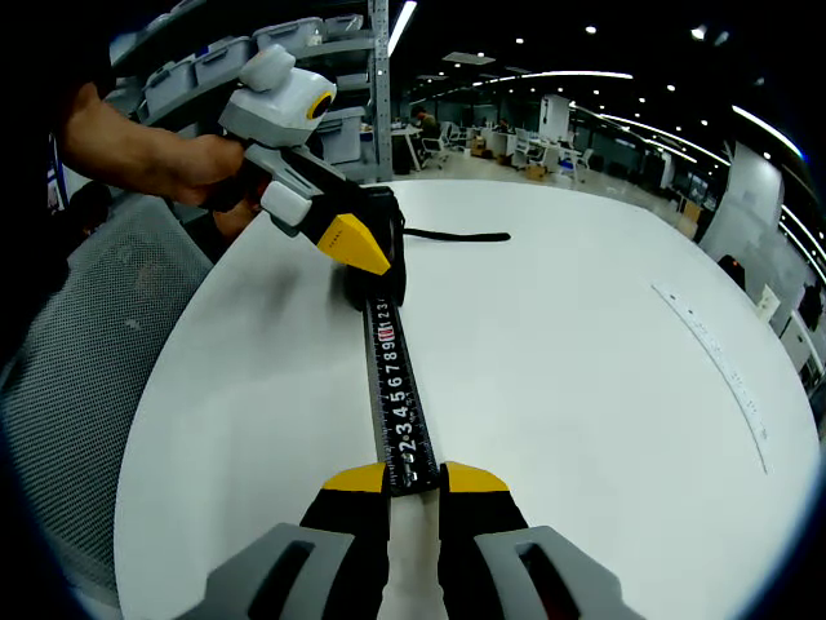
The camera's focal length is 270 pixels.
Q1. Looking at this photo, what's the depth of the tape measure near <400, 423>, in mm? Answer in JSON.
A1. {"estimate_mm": 128}

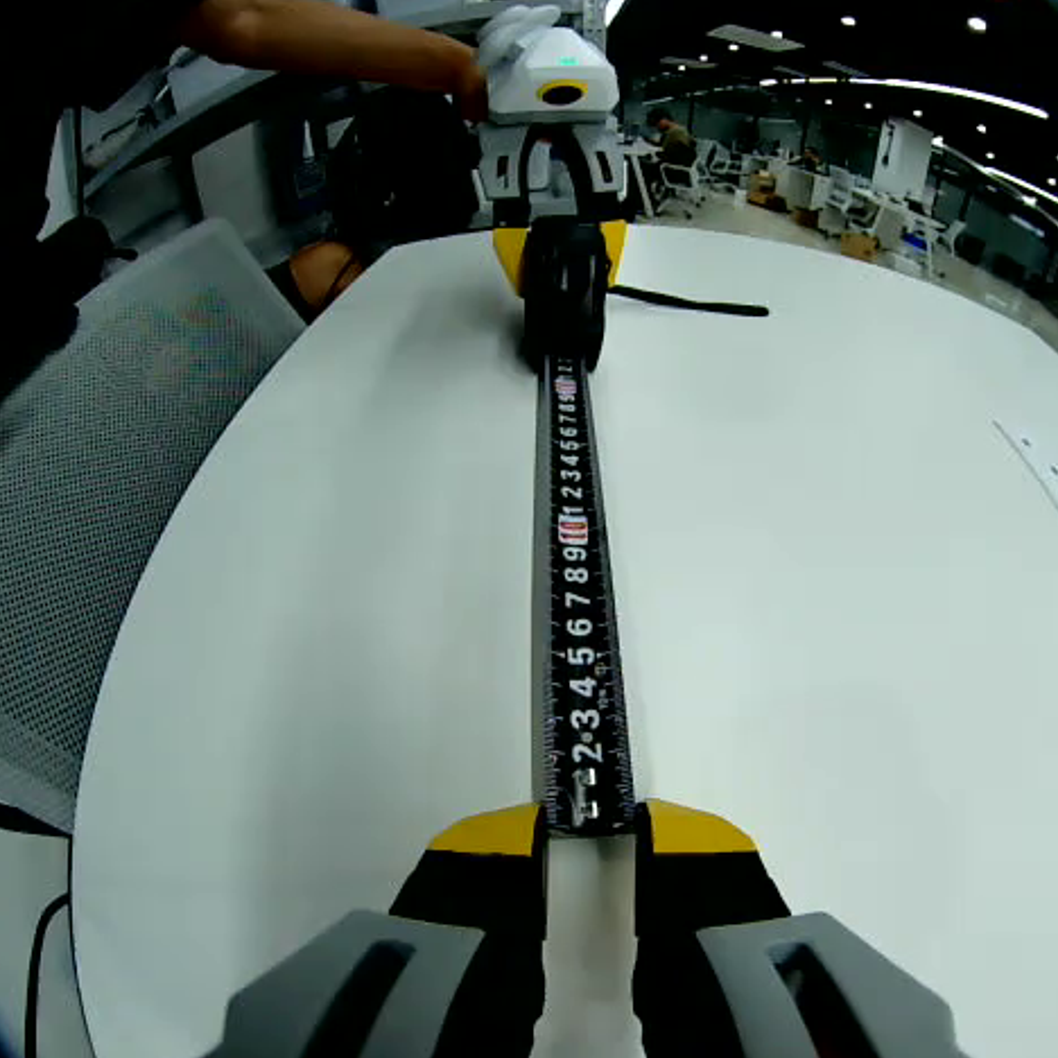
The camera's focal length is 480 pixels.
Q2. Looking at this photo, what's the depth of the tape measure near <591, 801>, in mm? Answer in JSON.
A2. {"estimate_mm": 115}

